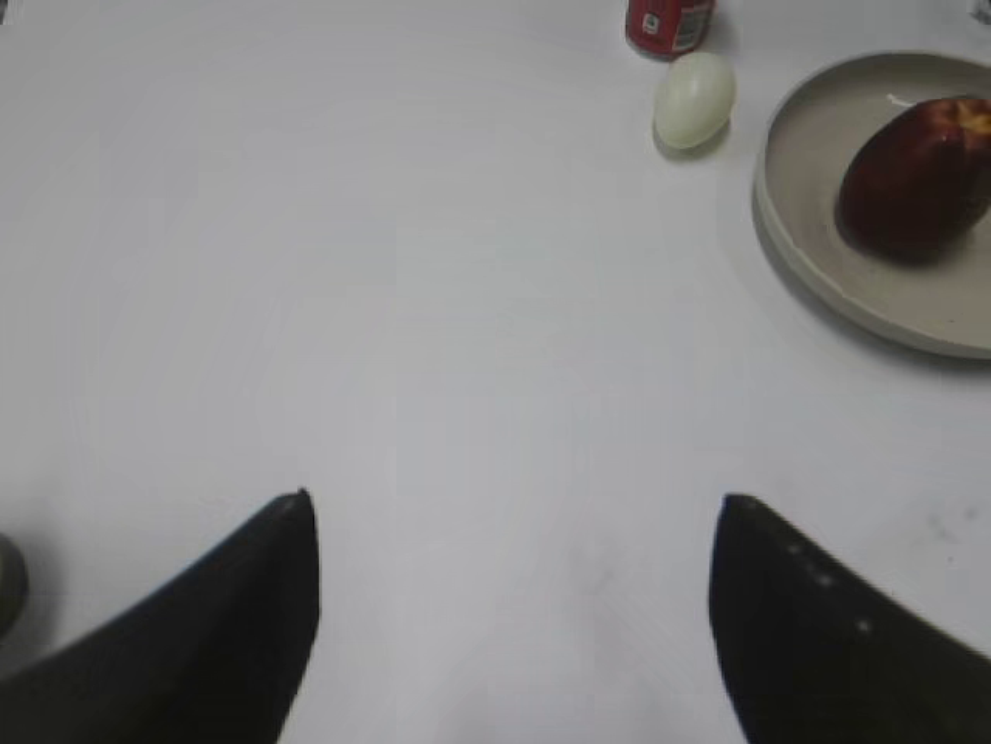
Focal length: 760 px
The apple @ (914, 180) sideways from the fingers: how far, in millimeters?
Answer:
Right: 204 millimeters.
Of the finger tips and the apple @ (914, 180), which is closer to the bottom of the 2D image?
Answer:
The finger tips.
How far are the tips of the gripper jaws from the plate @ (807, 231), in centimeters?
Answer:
Around 37.0 centimeters.
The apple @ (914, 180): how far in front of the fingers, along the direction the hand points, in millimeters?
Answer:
Around 290 millimeters.
